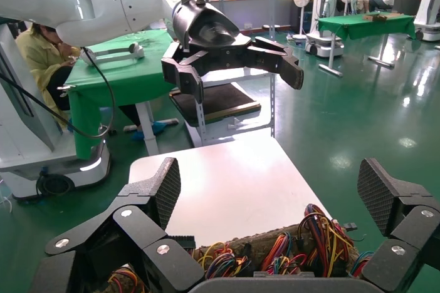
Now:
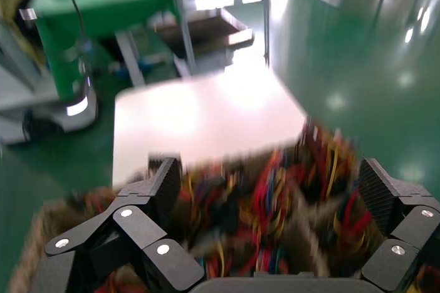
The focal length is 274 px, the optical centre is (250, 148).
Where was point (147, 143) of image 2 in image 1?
hidden
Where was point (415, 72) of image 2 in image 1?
[414, 138]
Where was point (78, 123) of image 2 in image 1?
[89, 179]
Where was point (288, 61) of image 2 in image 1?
[292, 125]
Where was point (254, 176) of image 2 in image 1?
[259, 252]
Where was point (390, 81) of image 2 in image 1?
[390, 145]
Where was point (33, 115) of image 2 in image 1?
[48, 172]
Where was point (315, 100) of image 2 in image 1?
[319, 163]
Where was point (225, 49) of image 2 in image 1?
[234, 117]
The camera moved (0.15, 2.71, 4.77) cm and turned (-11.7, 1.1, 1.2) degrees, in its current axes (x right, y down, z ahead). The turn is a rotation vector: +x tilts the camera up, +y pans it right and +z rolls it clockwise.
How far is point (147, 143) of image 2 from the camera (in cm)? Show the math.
Match in image 1: hidden, so can't triangulate
Estimated depth: about 75.0 cm
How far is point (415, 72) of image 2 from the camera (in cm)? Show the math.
Match in image 1: (414, 138)
Lens distortion: small
Corrected for the turn = (414, 138) rotated by (11.7, -1.1, -1.2) degrees = (411, 78)
Disparity in y = 78 - 72 = 6 px, too small to triangulate
Estimated depth: about 188.9 cm
